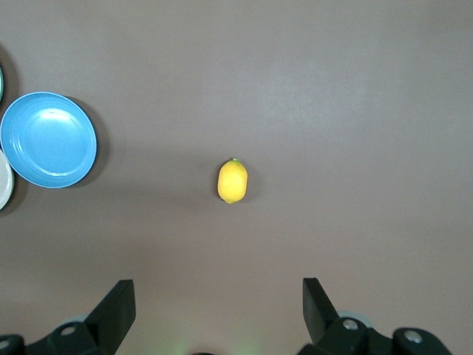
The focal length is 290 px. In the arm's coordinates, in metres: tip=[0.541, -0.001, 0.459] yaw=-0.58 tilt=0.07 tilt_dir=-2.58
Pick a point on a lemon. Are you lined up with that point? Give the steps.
Lemon: pixel (232, 175)
Going straight down, the gripper lands at: (236, 171)
Offset right in the image ≈ -0.008 m
Offset up in the image ≈ -0.008 m
Image right, in the arm's axes = (cos(yaw), sin(yaw)) = (cos(-0.58), sin(-0.58)) = (0.836, -0.548)
Image up, in the arm's axes = (-sin(yaw), cos(yaw)) = (0.548, 0.836)
Move = offset right × image right + offset up × image up = -0.008 × (0.836, -0.548) + (-0.008) × (0.548, 0.836) = (-0.011, -0.002) m
Goal = tip + move = (0.541, -0.001) + (-0.011, -0.002) = (0.530, -0.003) m
Distance to move = √((-0.011)² + (-0.002)²) = 0.011 m
Lined up (within 0.02 m)? 0.011 < 0.02, so yes
